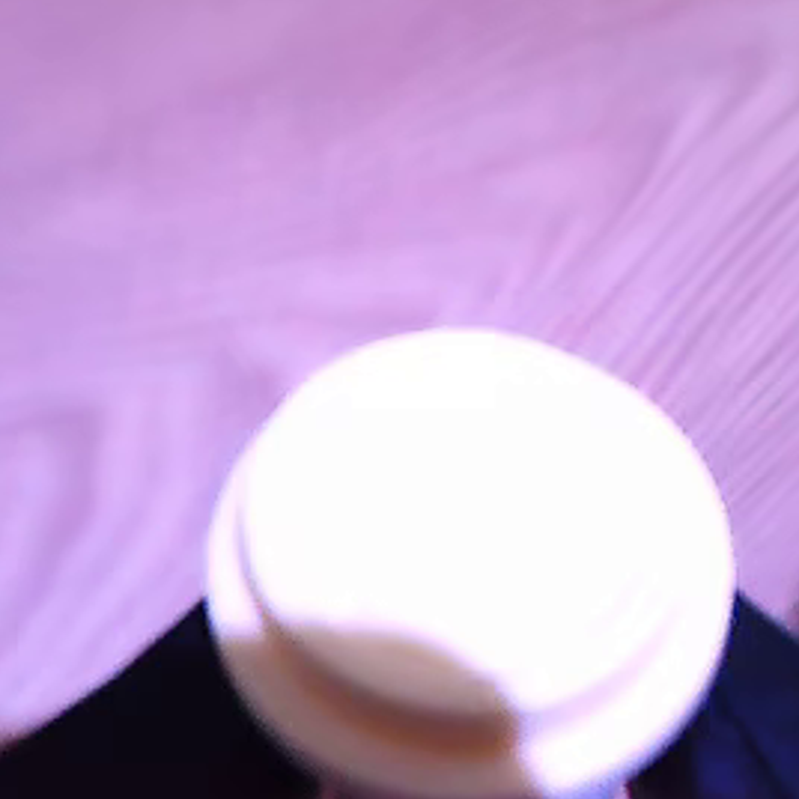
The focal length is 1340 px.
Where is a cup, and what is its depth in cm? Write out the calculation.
Pixel: (475, 579)
Edge pixels: (310, 767), (632, 391)
Size in the image = √((632 − 310)² + (767 − 391)²) = 495 px
Real size ≈ 3.5 cm
Distance = focal length × real size ÷ size in the image = 1340 × 3.5 ÷ 495 = 9.5 cm
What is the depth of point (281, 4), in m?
0.285
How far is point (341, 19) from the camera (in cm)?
28.4
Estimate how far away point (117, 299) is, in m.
0.233
